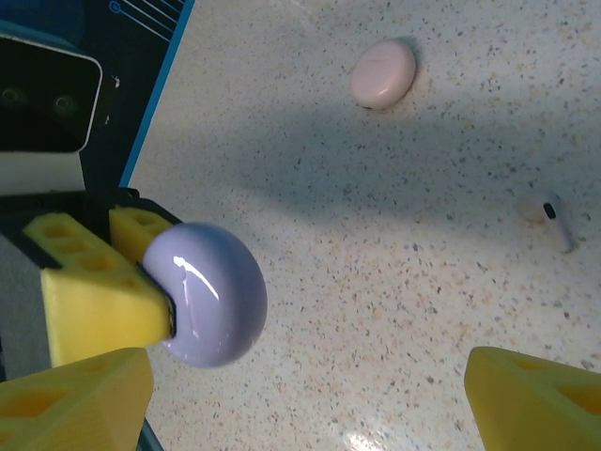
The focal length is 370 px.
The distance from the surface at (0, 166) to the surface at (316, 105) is 23.6 cm.
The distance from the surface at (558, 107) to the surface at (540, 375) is 16.8 cm.
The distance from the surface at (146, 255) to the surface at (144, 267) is 0.4 cm.
